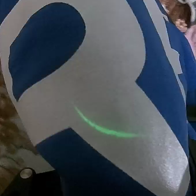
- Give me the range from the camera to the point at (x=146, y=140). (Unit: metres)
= 0.060
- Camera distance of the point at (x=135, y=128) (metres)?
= 0.061
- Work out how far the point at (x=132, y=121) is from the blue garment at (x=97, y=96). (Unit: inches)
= 0.6
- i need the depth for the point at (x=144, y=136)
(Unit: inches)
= 2.4
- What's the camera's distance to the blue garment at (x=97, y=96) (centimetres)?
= 6.1
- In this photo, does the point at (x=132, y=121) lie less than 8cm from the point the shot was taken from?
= Yes.
